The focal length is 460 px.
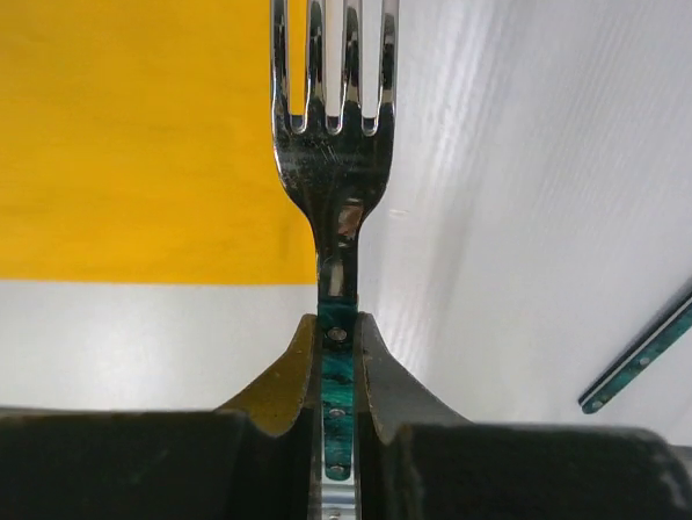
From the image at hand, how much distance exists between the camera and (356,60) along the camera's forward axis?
10.7 cm

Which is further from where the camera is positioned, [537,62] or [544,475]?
[537,62]

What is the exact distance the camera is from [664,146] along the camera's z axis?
0.678 feet

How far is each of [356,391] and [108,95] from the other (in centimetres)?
17.1

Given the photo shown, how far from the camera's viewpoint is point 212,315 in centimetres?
26.0

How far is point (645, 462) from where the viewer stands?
3.2 centimetres

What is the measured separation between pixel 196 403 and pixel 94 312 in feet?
0.303

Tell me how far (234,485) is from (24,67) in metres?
0.214

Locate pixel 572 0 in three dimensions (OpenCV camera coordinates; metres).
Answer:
(0.088, -0.101, 0.173)

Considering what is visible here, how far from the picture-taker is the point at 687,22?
17.8 cm

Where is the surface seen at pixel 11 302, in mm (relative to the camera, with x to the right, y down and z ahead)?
(-185, 23, 251)

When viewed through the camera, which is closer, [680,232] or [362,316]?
[362,316]

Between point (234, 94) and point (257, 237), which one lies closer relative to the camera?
point (234, 94)

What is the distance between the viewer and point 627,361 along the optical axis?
0.280 meters

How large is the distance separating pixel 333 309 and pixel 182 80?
0.397ft

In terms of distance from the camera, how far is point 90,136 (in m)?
0.198

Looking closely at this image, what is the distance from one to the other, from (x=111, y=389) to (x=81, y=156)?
16.2 cm

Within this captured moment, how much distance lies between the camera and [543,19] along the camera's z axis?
0.577 feet

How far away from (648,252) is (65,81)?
0.958 ft

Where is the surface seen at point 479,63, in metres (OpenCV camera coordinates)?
(0.055, -0.081, 0.185)

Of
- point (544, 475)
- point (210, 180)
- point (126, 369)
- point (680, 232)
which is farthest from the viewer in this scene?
point (126, 369)

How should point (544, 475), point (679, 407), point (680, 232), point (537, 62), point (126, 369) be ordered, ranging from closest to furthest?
point (544, 475) < point (537, 62) < point (680, 232) < point (126, 369) < point (679, 407)

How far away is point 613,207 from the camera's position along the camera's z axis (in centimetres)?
22.5
